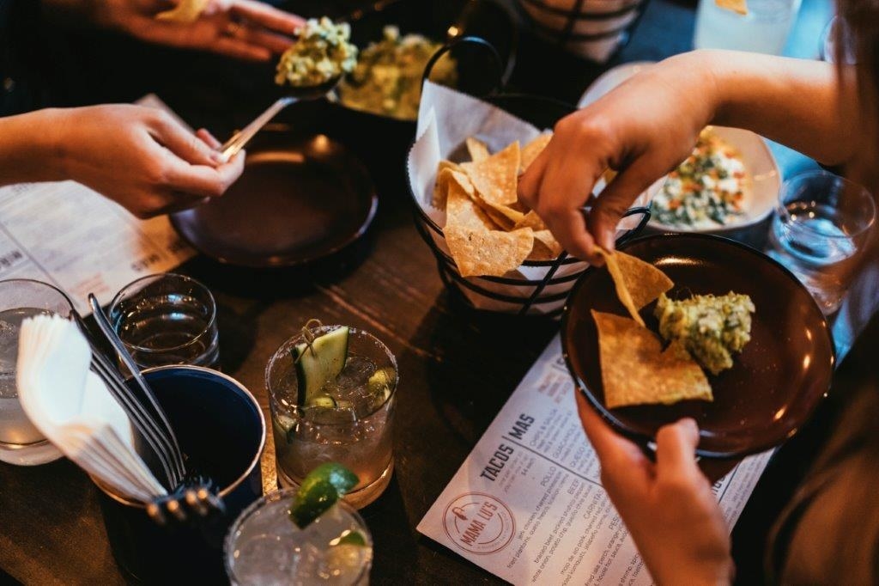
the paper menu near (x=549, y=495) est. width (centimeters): 18.7
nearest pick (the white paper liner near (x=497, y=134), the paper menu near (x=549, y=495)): paper menu
